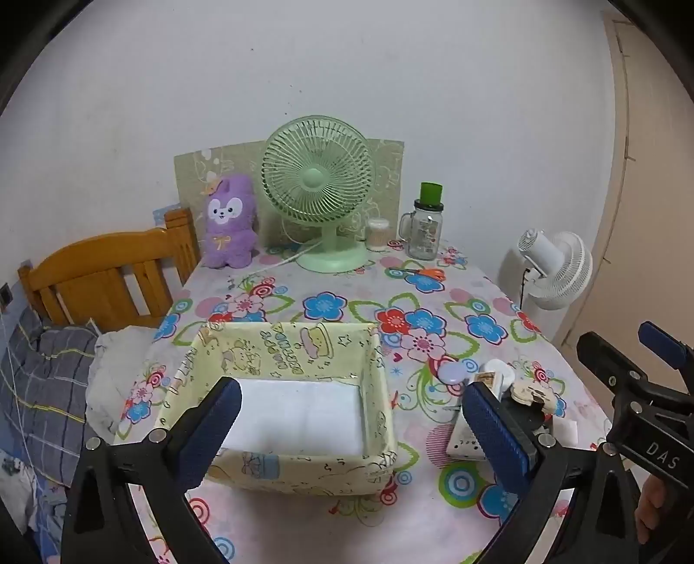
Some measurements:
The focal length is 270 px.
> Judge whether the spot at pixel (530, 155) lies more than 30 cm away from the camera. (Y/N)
Y.
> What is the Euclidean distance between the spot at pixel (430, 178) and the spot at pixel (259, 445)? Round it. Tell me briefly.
roughly 73 cm
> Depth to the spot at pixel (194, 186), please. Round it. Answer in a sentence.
The depth is 56 cm.
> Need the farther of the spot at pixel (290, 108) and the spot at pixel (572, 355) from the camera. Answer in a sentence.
The spot at pixel (572, 355) is more distant.
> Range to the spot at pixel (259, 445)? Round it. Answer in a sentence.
I'd say 25 cm.
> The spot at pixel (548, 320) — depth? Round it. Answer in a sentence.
It's about 113 cm away.
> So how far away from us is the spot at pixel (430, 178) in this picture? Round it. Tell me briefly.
Looks like 66 cm.
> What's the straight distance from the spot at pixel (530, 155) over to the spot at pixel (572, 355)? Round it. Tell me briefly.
Approximately 106 cm.
